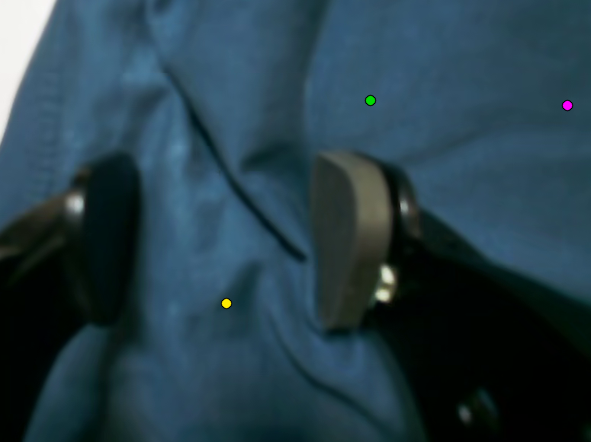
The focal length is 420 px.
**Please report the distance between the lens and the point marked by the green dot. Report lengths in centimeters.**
11.8

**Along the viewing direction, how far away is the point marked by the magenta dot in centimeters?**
12.0

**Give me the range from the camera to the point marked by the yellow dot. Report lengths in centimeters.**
10.5

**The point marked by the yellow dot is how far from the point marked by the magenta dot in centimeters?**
10.3

